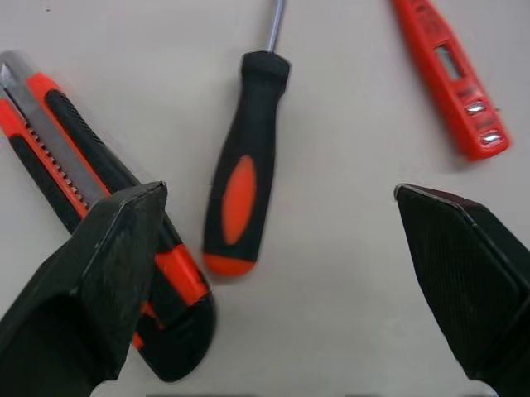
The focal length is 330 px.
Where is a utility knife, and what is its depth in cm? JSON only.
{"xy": [74, 174], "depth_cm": 14.7}
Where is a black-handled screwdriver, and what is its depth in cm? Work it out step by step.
Position in the image: (244, 157)
Endpoints: (228, 133), (275, 142)
Apparent size = √((275 − 228)² + (142 − 133)²) = 48 px
True size ≈ 2.2 cm
Depth = focal length × true size ÷ apparent size = 330 × 2.2 ÷ 48 = 15.1 cm
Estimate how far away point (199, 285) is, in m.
0.14
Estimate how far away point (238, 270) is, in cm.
14.4
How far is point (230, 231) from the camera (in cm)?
14.1
